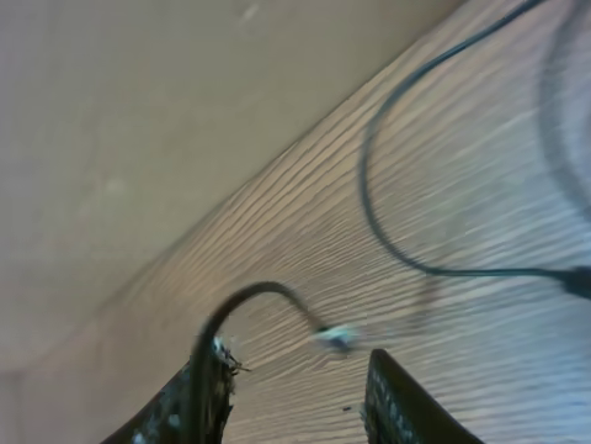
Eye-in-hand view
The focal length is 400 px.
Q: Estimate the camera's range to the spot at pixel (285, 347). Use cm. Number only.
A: 33.2
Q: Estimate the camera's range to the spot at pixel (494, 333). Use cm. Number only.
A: 21.7
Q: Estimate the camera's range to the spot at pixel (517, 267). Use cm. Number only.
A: 21.1
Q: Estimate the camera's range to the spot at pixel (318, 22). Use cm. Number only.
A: 22.9
